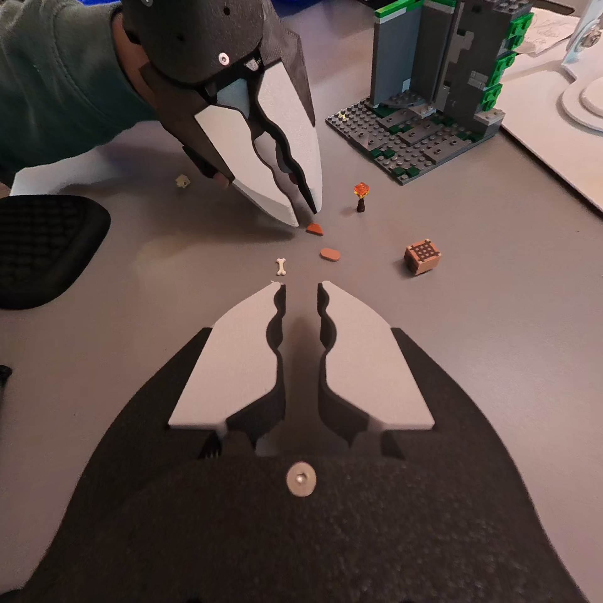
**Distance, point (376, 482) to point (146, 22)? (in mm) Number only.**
225

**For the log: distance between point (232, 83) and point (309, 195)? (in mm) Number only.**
86

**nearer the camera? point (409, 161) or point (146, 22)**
point (146, 22)

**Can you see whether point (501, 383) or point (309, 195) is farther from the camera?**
point (309, 195)

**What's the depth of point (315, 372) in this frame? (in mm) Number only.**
158

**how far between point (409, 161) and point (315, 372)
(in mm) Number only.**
195

